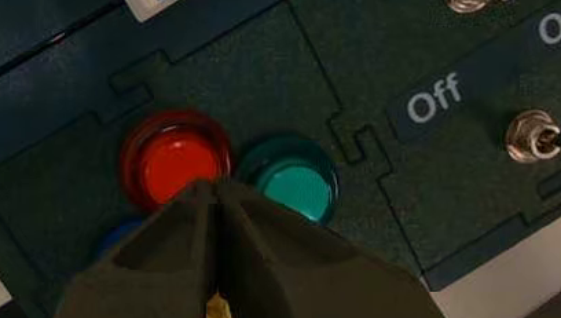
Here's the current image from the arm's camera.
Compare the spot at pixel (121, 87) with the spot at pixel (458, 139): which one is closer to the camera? The spot at pixel (121, 87)
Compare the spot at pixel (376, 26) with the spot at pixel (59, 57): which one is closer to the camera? The spot at pixel (59, 57)
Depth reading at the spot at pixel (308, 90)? 174 millimetres
